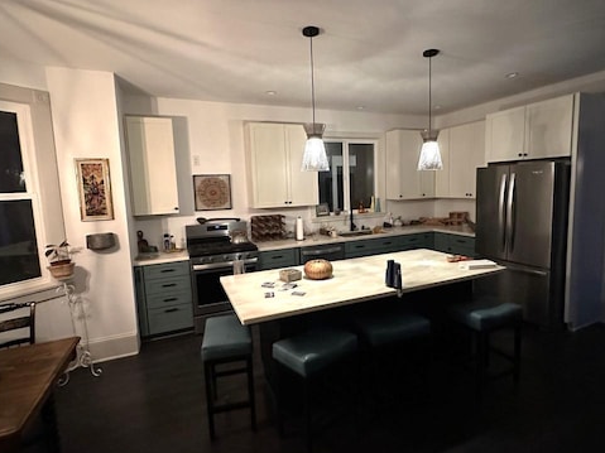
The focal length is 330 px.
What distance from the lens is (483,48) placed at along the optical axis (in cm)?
262

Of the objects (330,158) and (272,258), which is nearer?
(272,258)

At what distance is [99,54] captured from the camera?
2.63m

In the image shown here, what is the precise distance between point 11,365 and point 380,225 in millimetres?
4490

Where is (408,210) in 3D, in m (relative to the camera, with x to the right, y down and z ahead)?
(1.75, -0.28, 5.40)

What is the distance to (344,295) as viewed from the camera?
81.4 inches

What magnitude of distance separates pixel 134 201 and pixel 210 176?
0.93 metres

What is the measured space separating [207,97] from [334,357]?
329cm

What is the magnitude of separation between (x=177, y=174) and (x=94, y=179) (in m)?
1.08

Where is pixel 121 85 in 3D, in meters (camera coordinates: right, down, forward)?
(-1.82, -1.43, 3.39)

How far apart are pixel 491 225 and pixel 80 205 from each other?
4205 millimetres

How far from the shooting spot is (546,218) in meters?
3.20

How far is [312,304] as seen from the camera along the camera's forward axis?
195 cm

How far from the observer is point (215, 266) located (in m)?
3.65

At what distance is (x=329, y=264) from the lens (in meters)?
2.50

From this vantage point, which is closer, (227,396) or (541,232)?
(227,396)

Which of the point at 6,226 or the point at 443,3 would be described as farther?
the point at 6,226

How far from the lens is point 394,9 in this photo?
6.54 ft

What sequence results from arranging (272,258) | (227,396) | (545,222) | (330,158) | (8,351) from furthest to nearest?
(330,158)
(272,258)
(545,222)
(227,396)
(8,351)

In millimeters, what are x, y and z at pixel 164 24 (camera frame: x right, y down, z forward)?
(-887, -1311, 2157)

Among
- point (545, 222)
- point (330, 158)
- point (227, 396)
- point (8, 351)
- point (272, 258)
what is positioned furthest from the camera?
point (330, 158)

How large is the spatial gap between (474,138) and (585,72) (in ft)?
4.45

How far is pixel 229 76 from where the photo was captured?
10.4ft
